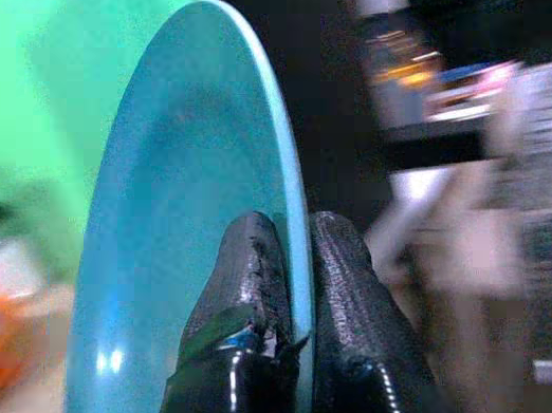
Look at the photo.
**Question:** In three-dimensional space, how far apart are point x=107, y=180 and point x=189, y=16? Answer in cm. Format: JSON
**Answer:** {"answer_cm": 11.1}

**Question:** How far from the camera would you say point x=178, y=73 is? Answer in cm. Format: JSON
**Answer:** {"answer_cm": 14.9}

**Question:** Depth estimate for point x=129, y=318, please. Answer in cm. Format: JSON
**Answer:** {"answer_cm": 19.7}

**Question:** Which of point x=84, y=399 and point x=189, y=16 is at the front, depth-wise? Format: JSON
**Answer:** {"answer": "point x=189, y=16"}

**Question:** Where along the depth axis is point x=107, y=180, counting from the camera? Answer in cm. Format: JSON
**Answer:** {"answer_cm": 20.9}

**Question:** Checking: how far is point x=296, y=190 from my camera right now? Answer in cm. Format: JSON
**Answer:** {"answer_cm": 7.6}

